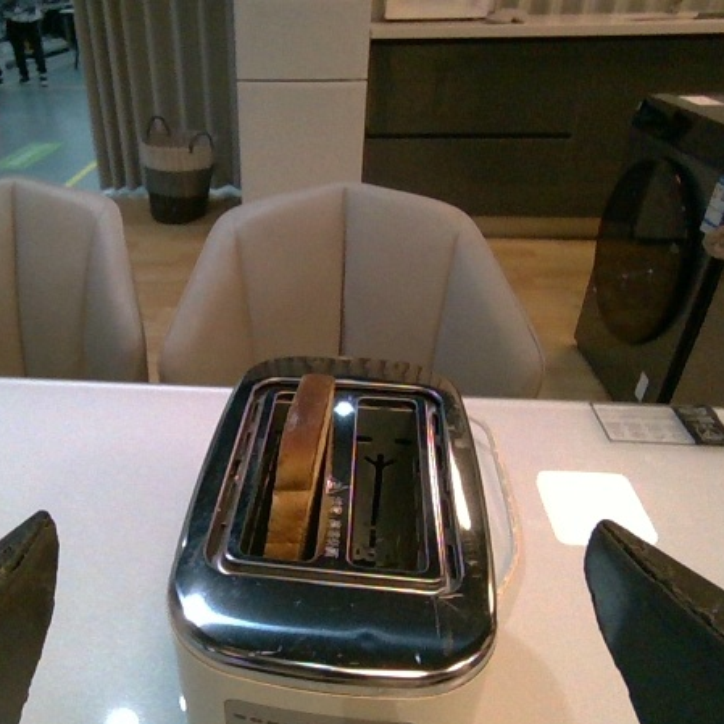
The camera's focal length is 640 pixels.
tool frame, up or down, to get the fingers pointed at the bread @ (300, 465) Move down.
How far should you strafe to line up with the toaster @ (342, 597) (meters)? 0.025 meters right.
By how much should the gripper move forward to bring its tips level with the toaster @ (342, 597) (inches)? About 4.9 inches along the axis.
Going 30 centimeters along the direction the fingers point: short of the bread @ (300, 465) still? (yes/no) no
